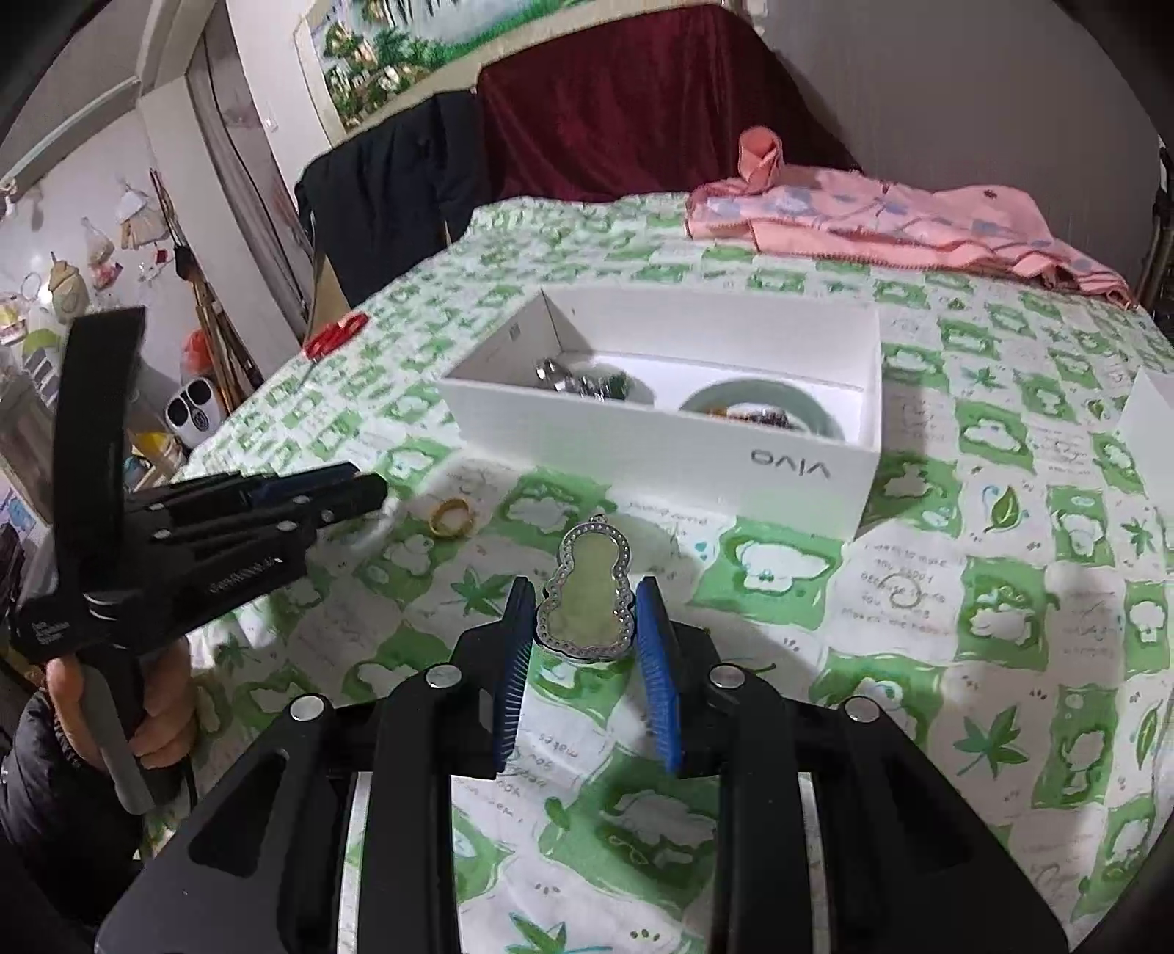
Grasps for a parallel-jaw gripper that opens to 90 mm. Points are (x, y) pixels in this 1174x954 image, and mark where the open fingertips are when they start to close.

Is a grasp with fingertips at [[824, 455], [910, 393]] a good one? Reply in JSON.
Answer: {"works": false, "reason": "off_balance"}

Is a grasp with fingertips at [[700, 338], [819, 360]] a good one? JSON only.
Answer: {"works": false, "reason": "too_narrow"}

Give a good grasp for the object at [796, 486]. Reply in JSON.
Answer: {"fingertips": [[843, 410], [892, 422]]}

